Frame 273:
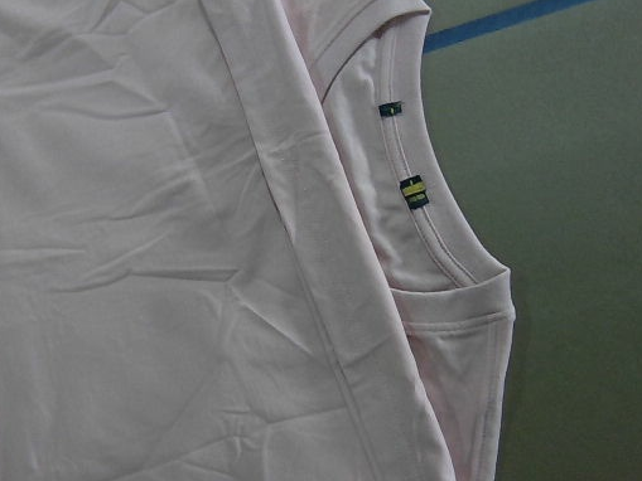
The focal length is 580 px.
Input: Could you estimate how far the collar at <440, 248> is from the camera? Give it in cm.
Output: 31.0 centimeters
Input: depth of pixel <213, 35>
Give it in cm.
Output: 37.1 centimeters
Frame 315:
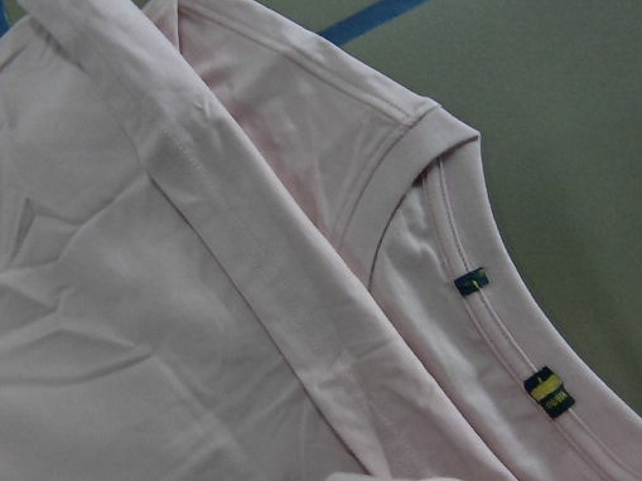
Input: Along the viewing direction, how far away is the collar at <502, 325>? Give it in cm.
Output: 23.3 centimeters
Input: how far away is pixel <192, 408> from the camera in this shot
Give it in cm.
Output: 25.4 centimeters
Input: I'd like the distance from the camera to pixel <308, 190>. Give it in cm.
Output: 25.7 centimeters
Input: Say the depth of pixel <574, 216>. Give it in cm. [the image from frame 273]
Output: 29.5 centimeters
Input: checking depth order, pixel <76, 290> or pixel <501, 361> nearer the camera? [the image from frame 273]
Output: Pixel <501, 361>
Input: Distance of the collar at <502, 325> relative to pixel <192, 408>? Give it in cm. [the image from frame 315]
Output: 13.7 centimeters
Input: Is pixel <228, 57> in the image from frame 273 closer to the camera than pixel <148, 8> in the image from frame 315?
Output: No
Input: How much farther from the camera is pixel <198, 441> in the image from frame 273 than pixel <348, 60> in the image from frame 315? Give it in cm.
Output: 7.5 centimeters
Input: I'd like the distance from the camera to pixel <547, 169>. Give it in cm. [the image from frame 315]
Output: 23.8 centimeters
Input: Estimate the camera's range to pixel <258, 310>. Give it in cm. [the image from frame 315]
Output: 24.9 centimeters
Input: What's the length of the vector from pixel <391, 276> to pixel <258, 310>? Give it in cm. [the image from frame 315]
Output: 5.8 centimeters
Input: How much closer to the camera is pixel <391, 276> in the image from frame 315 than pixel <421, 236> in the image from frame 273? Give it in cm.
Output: 7.1 centimeters
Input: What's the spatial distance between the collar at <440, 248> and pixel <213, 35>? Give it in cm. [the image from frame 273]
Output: 19.7 centimeters
